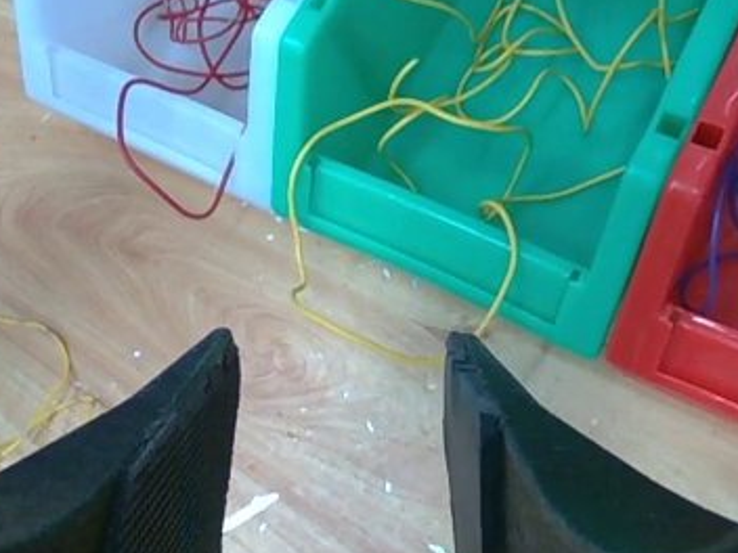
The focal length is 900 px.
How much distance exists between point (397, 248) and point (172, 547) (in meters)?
0.198

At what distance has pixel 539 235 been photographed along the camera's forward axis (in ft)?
1.019

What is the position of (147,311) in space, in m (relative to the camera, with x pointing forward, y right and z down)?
(0.347, -0.084, 0.013)

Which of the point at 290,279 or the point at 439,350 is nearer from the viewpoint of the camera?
the point at 439,350

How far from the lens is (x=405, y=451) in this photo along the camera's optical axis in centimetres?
30.6

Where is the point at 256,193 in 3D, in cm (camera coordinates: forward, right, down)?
(30.9, -3.8, -2.9)

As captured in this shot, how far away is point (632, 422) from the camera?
0.290 meters

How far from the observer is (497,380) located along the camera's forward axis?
0.119m

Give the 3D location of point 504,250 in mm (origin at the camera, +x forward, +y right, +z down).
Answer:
(270, 40, -8)

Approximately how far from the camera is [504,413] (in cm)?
10.5

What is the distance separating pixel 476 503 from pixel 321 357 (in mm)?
229

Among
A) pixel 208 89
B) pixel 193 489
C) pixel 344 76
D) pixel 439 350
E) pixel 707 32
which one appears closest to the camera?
pixel 193 489

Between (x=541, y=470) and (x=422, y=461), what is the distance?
0.220 m

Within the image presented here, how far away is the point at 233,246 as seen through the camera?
34.6cm

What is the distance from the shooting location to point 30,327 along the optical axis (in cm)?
35.8

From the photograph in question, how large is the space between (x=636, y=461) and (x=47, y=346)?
0.223 metres

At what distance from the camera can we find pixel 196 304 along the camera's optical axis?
0.342 meters

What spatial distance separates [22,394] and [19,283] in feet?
0.150

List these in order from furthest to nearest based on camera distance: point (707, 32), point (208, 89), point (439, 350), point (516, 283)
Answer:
point (208, 89), point (439, 350), point (516, 283), point (707, 32)

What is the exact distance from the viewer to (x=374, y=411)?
313 mm

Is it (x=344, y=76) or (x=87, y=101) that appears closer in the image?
(x=344, y=76)

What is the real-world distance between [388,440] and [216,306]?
0.274 ft

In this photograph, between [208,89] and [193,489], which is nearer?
[193,489]
